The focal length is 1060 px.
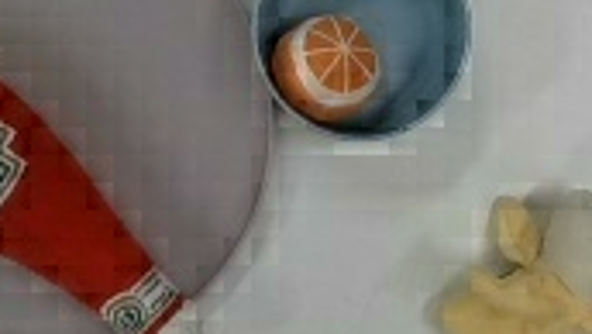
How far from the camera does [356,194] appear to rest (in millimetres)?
575

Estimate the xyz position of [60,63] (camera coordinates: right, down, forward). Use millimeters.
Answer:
(-125, -54, 569)

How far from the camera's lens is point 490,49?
1.914ft

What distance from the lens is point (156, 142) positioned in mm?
567

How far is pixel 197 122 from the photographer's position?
57.0 cm

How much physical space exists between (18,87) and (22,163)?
0.065m

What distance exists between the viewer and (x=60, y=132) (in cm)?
56.5

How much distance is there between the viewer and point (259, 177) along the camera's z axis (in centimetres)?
56.8

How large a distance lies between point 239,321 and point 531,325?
0.509ft

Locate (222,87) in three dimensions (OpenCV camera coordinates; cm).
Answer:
(-4.0, -4.2, 57.3)

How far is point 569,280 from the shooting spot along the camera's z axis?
21.81 inches

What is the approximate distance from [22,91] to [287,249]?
0.163 meters

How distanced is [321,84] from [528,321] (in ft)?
0.547

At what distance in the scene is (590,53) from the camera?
1.919ft

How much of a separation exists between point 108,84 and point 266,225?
0.113 m

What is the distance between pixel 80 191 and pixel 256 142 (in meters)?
0.099

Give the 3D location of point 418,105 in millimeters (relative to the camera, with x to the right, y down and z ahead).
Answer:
(63, -32, 550)

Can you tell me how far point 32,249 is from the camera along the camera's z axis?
20.27 inches
